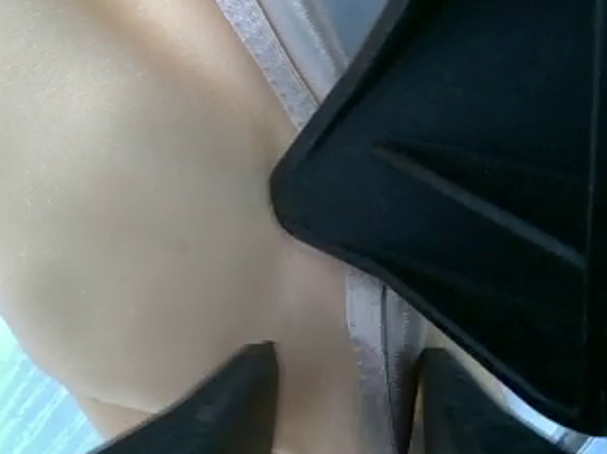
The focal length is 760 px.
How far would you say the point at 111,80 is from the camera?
0.146 m

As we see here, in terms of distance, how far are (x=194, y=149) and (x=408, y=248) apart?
5.1 cm

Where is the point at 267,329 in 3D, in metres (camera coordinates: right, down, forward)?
(-0.007, 0.021, 0.155)

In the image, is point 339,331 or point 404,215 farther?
point 339,331

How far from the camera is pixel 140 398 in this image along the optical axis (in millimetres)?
129

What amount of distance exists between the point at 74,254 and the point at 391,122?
2.81 inches

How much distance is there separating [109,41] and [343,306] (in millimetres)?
66

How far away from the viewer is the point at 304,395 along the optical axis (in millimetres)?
152

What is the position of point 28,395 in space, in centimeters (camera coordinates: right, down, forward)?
(-5.9, 3.6, 16.6)

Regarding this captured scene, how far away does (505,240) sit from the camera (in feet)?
0.336

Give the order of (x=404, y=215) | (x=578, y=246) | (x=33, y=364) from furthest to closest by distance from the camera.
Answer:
(x=33, y=364) → (x=404, y=215) → (x=578, y=246)

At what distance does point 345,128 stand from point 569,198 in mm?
44

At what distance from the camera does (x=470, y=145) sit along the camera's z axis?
0.103 m

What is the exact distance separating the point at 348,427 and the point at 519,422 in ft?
0.161

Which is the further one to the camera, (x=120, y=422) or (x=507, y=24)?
(x=120, y=422)

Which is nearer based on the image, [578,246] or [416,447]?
[578,246]

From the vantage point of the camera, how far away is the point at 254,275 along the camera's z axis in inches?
6.08

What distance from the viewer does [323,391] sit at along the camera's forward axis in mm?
149

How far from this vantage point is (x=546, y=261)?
9.7cm

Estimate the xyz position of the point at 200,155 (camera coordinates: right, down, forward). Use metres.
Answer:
(-0.020, -0.014, 0.150)

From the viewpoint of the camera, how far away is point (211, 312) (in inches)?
6.13

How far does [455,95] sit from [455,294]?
30 mm

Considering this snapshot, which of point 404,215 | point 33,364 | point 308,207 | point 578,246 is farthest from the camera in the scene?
point 33,364
